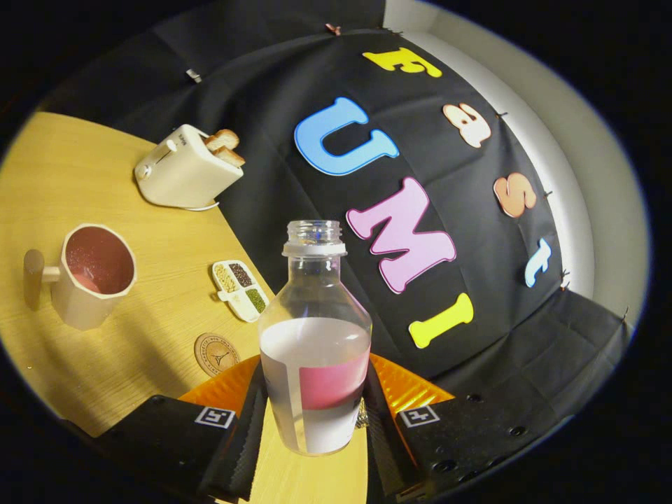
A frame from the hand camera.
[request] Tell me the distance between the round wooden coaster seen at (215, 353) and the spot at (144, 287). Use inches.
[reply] 5.9
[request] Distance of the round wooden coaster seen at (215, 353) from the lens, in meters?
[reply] 0.264
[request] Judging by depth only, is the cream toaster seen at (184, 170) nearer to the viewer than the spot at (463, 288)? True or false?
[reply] True
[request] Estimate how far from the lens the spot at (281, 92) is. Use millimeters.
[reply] 635
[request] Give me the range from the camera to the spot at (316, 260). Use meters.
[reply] 0.102
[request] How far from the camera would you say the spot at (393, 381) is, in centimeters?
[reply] 9.9
